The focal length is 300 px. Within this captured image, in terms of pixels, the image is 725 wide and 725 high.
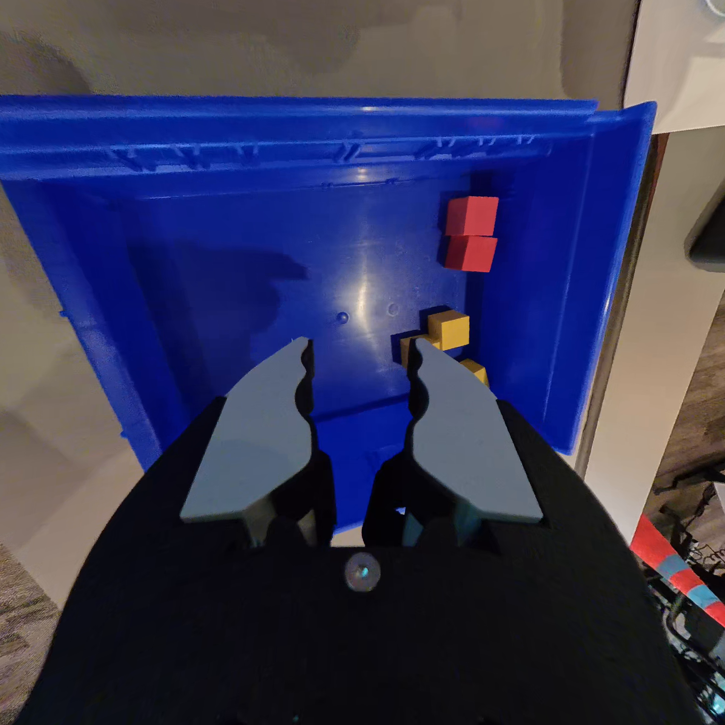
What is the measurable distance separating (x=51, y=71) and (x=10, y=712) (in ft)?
7.173

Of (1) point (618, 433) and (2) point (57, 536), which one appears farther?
(1) point (618, 433)

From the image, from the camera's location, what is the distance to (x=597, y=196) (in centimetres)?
17.1

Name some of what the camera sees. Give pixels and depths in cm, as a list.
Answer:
- orange-and-blue cone [674, 565]: 134.0 cm
- pale table [353, 47]: 18.4 cm

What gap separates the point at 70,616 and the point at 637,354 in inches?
19.56

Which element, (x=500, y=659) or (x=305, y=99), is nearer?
(x=500, y=659)

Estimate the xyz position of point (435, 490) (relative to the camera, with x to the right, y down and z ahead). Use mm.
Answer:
(16, 29, 68)

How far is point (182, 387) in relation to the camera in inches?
8.99

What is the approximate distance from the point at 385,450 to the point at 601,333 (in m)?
0.164

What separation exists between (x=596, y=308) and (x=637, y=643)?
0.620 feet

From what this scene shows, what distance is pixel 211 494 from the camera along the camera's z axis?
0.065 metres

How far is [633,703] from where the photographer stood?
0.038 meters

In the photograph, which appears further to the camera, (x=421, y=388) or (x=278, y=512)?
(x=421, y=388)

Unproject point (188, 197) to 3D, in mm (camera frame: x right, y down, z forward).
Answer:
(-107, -102, 187)

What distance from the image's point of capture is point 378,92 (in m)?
0.197

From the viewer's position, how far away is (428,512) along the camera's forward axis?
7.2 cm

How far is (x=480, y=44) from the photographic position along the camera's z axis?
0.203 m

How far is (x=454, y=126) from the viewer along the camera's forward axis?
0.432ft
